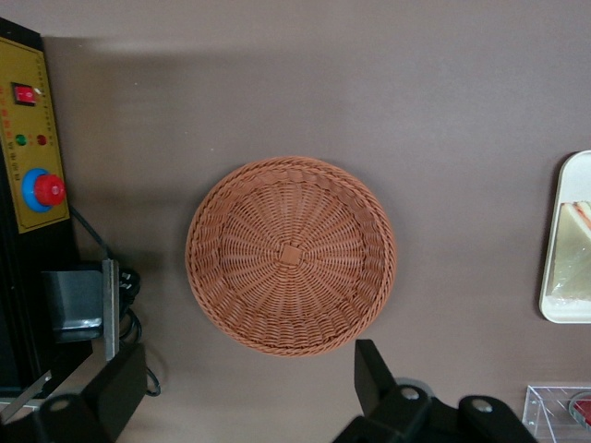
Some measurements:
Question: If the ratio of the length of the round reddish-brown woven wicker basket at x=290, y=257 to the length of the red button at x=50, y=189 were reported as less than 1, would that be an error?
Answer: yes

Question: Would the gripper need to open wider for the round reddish-brown woven wicker basket at x=290, y=257 than for the red button at x=50, y=189?
Answer: yes

